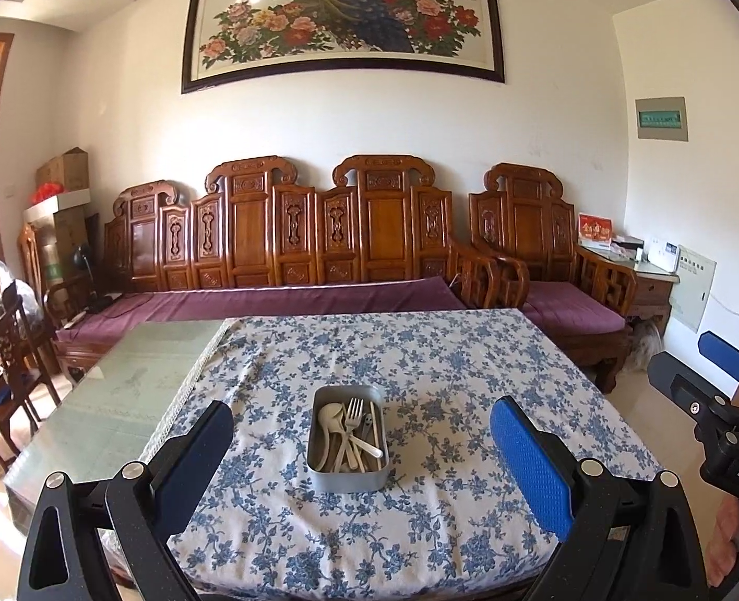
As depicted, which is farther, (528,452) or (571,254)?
(571,254)

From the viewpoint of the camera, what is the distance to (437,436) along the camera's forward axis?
0.539 m

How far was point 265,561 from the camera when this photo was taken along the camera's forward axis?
305 mm

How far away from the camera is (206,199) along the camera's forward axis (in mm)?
1546

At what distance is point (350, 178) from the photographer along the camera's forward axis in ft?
5.167

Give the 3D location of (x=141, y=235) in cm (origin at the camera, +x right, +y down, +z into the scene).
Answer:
(-137.1, -40.5, 155.7)

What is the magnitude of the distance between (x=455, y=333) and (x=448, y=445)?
16.93 inches

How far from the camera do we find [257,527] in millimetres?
357

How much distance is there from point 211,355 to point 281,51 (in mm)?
1588

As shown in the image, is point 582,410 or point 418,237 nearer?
point 582,410

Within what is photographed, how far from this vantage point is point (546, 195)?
1.604 meters

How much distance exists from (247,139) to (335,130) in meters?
0.480

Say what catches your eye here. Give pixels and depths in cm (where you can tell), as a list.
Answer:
- carved wooden sofa (285, 248): 160.9 cm
- metal tin (349, 444): 50.7 cm
- open glass tabletop (123, 384)

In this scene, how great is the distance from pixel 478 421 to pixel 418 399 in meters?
0.135

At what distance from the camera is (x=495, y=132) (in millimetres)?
1532

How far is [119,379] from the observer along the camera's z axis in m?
0.649

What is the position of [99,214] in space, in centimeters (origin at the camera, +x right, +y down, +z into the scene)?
(-179.7, -60.0, 152.7)
